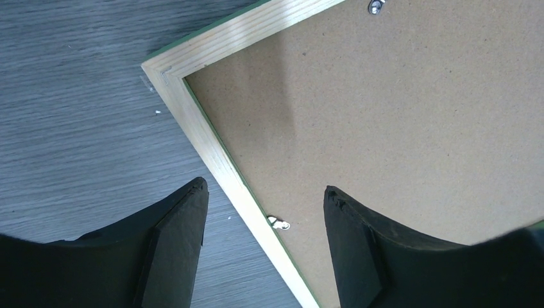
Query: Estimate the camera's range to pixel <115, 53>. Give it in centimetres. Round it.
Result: 15 centimetres
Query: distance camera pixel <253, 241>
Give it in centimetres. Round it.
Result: 25 centimetres
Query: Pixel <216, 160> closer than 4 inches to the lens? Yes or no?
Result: no
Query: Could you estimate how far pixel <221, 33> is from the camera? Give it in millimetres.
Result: 144 millimetres
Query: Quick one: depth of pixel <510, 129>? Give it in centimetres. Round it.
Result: 23 centimetres
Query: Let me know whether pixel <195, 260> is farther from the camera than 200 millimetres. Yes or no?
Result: no
